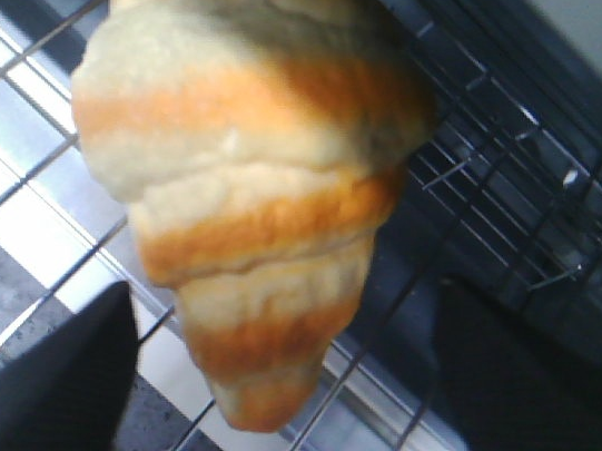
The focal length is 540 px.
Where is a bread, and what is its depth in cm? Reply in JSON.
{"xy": [253, 108], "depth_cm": 9.9}
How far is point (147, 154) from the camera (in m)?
0.103
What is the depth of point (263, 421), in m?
0.117
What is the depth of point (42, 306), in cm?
18.3
